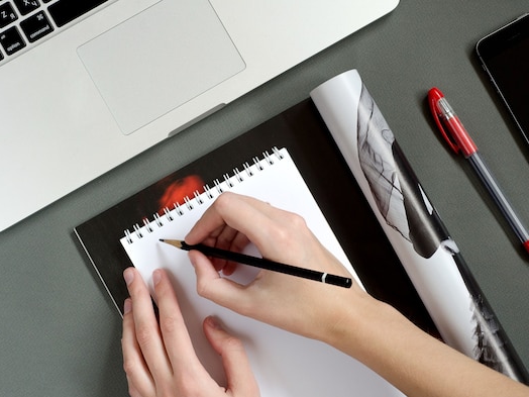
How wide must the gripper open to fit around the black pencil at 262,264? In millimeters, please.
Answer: 6 millimeters
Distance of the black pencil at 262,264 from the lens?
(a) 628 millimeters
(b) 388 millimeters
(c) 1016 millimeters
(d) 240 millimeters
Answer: a
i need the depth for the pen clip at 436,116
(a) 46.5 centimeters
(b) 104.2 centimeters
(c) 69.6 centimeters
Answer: c
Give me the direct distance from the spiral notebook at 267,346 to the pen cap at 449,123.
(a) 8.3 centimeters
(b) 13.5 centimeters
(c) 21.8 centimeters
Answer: c
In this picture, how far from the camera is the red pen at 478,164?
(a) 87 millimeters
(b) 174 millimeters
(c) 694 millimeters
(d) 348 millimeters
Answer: c
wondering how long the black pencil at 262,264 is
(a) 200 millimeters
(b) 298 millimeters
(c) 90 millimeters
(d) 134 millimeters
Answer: d
